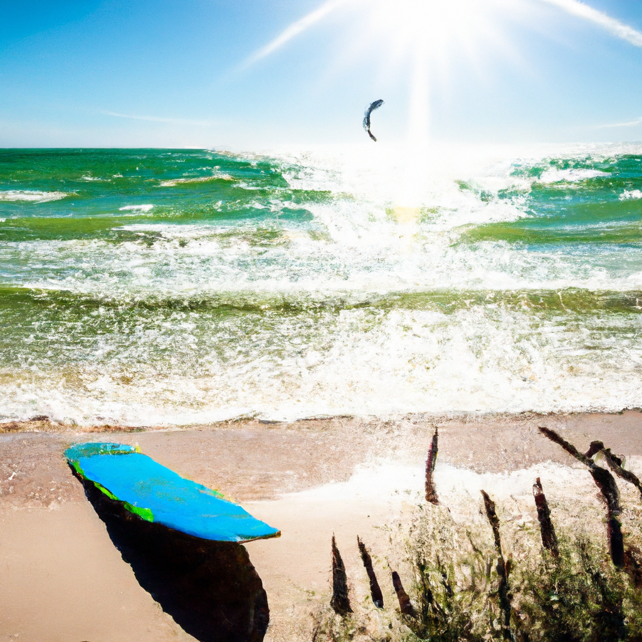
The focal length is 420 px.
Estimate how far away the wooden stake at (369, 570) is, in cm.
225.6
